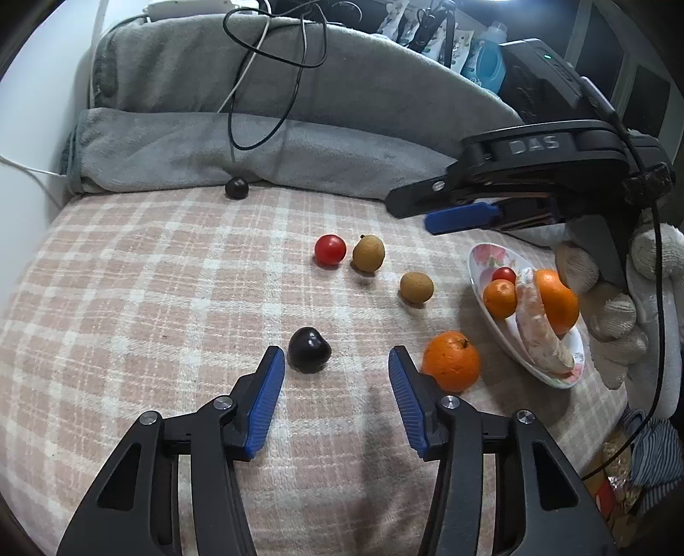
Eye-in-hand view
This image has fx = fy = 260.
Operator: If a robot used the dark plum-like fruit at pixel (308, 349)'s position as its estimate of where the orange at pixel (450, 361) is, which way would that estimate be off in the image, left or right?
Robot: Left.
Operator: If the frame stays fixed, which way must the picture move to put the floral plate at pixel (478, 257) in the centre, left or right?
Robot: Left.
Operator: To slide the floral plate at pixel (478, 257) to the horizontal centre of the photo, which way should it move, left or right?
Robot: Left.
